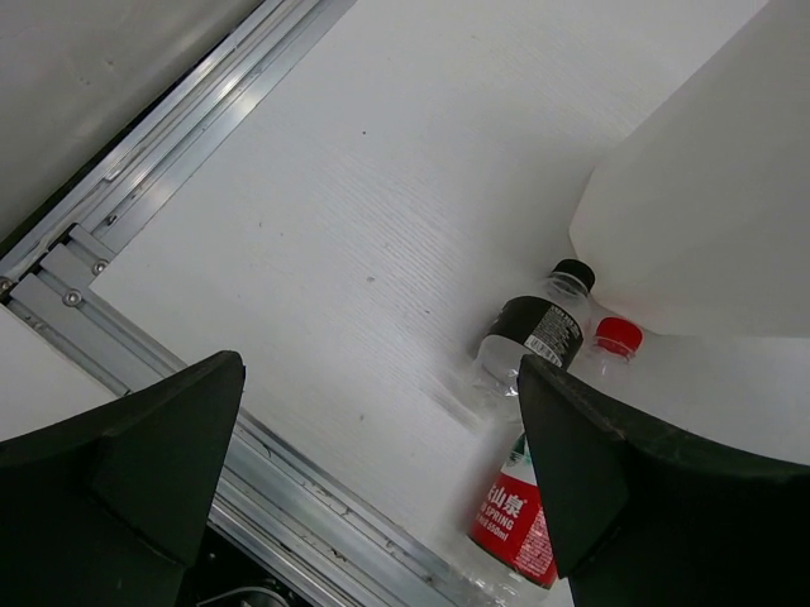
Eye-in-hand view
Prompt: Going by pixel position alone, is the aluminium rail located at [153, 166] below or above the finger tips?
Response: above

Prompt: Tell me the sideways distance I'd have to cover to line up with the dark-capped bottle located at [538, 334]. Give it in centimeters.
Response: 10.0 right

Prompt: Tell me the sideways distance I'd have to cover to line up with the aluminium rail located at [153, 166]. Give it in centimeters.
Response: 18.6 left

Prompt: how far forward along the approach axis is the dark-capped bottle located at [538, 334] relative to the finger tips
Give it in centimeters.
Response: 11.5

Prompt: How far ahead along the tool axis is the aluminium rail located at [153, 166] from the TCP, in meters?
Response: 0.248

